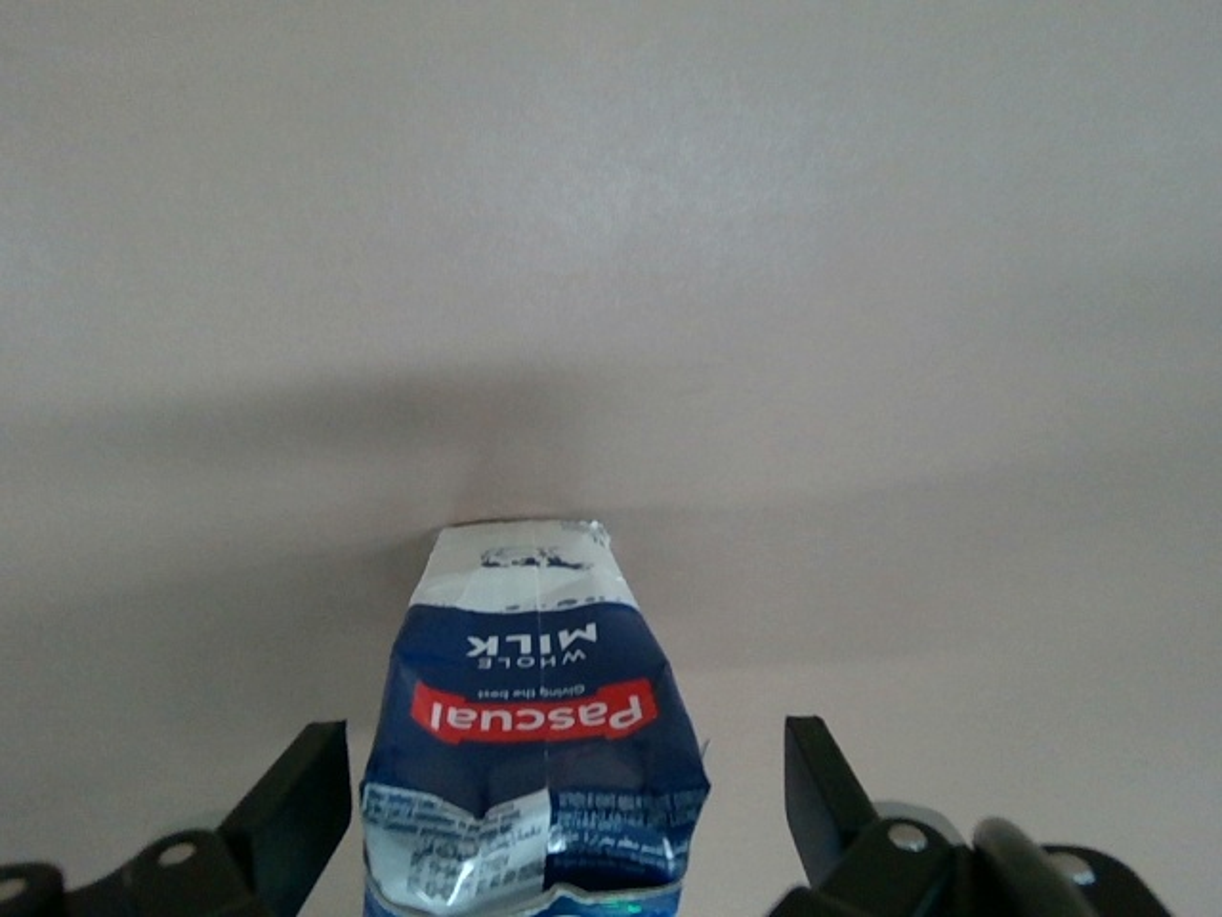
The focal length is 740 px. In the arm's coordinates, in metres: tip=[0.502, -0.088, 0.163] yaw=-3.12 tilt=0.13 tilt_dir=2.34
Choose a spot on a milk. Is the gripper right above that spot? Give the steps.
Milk: at (535, 755)
Spot straight below the gripper: (566, 730)
Error right in the image ≈ -0.006 m
Error up in the image ≈ 0.003 m
Image right, in the arm's axes = (cos(yaw), sin(yaw)) = (cos(-3.12), sin(-3.12)) = (-1.000, -0.022)
Image up, in the arm's axes = (-sin(yaw), cos(yaw)) = (0.022, -1.000)
Move = error right * image right + error up * image up = -0.006 * (-1.000, -0.022) + 0.003 * (0.022, -1.000) = (0.006, -0.003) m
Goal = tip + move = (0.502, -0.088) + (0.006, -0.003) = (0.508, -0.091) m
Distance to move = sqrt(0.006^2 + (-0.003)^2) = 0.007 m
Lined up (within 0.02 m)? 0.007 < 0.02, so yes
